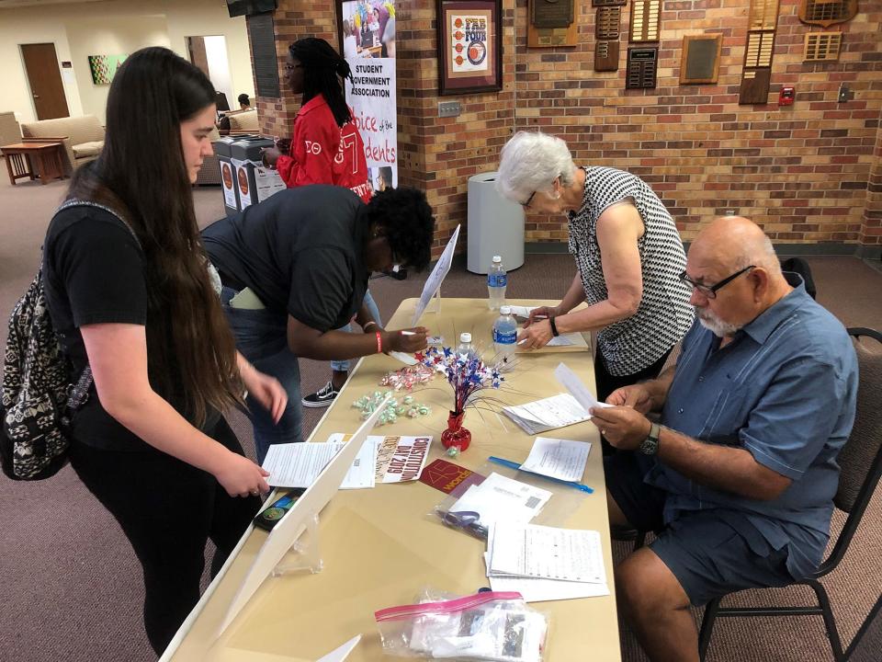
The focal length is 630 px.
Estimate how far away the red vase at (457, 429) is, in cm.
159.3
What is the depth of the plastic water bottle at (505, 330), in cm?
209.0
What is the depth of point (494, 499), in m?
1.40
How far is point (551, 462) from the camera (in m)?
1.54
